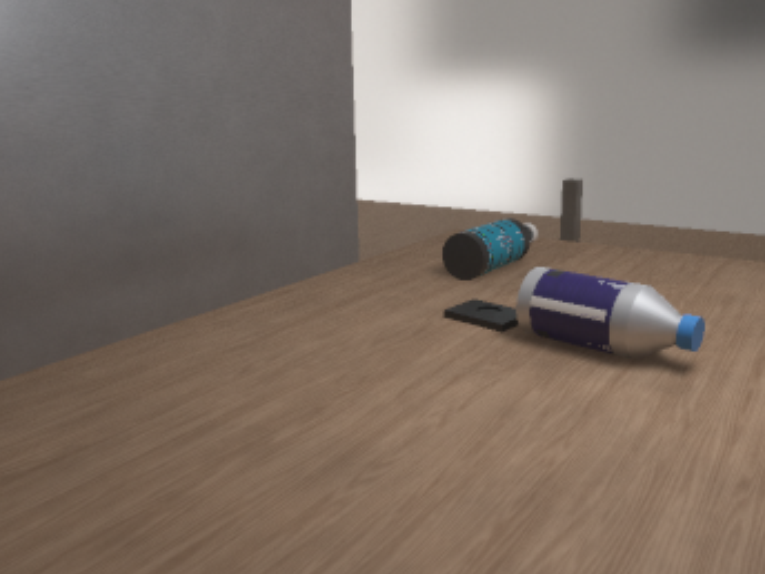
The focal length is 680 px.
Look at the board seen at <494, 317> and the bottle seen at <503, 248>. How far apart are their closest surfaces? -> 10 cm
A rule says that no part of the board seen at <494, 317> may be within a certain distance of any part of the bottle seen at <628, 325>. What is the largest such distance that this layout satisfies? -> 2 cm
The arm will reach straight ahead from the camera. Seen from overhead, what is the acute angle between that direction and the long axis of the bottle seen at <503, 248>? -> 38 deg
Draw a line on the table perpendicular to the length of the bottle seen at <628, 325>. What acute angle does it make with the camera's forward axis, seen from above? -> 44 deg
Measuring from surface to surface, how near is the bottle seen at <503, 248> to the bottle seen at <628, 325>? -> 17 cm
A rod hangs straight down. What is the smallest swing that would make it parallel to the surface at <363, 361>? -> 90 deg
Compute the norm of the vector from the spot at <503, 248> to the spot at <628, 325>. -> 33 cm
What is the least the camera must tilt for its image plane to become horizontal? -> 74 deg
